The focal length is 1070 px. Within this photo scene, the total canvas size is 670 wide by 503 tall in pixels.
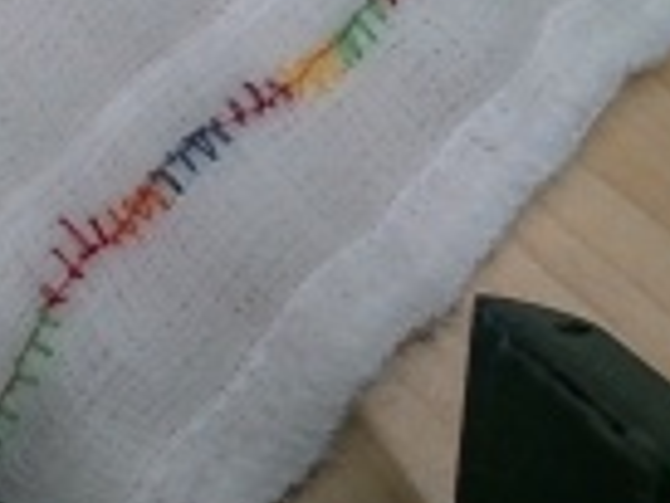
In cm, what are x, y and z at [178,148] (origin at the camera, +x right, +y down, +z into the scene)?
(-1.6, -1.0, 10.6)

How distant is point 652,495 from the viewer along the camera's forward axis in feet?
0.234

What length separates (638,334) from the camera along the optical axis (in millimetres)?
132

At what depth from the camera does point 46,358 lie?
0.302 feet

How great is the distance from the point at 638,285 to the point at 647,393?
2.20 inches

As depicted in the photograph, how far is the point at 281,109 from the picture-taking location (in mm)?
123

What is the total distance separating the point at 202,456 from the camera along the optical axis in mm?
94

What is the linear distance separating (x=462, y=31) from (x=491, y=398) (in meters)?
0.064

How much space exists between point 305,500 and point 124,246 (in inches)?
1.33

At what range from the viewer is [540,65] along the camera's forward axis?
0.143 meters

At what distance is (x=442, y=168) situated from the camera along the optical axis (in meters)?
0.132

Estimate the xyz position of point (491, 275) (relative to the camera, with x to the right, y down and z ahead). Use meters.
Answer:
(0.018, 0.003, 0.130)

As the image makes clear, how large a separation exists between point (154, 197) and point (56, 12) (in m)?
0.038

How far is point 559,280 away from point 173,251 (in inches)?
2.08

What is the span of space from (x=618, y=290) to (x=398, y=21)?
4.2 cm

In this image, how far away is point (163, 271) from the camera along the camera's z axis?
0.323 ft

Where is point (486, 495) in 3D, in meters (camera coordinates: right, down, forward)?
(0.012, 0.021, 0.092)

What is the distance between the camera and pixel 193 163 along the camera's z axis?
0.105m
